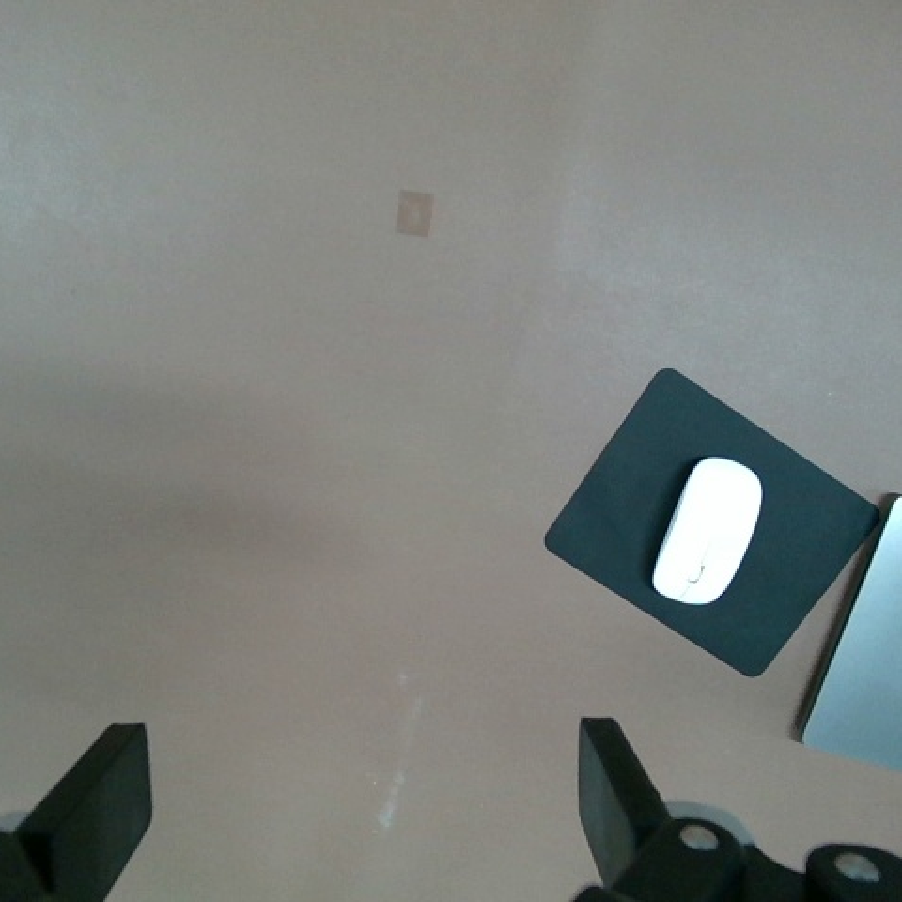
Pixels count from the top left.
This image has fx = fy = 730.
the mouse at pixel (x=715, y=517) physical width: 6.0 cm.
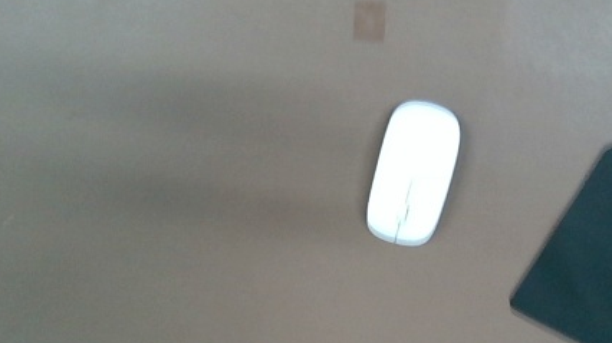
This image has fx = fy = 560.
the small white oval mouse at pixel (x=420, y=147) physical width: 5.8 cm.
